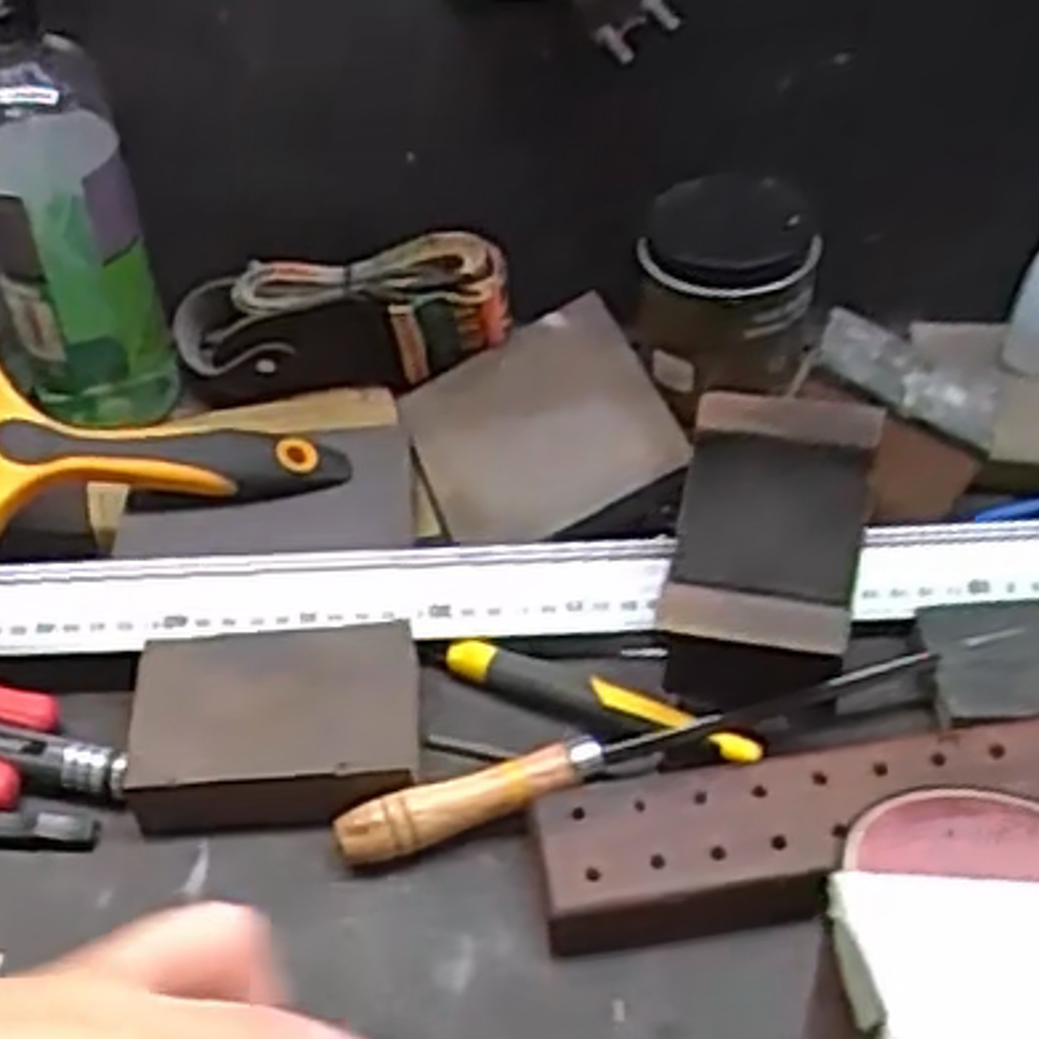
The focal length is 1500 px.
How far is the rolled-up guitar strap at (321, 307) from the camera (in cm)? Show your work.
Edges: (176, 349), (509, 294)
Physical size ≈ 15.0 cm
Size in the image = √((509 − 176)² + (349 − 294)²) = 338 px
Depth = focal length × physical size / size in the image = 1500 × 15.0 / 338 = 66.6 cm
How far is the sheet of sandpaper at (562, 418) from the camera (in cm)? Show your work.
Edges: (436, 512), (653, 382)
Physical size ≈ 10.3 cm
Size in the image = √((653 − 436)² + (512 − 382)²) = 253 px
Depth = focal length × physical size / size in the image = 1500 × 10.3 / 253 = 61.1 cm
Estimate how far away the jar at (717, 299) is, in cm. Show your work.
Edges: (691, 179), (691, 425)
Physical size ≈ 10.2 cm
Size in the image = 425 − 179 = 246 px
Depth = focal length × physical size / size in the image = 1500 × 10.2 / 246 = 62.2 cm
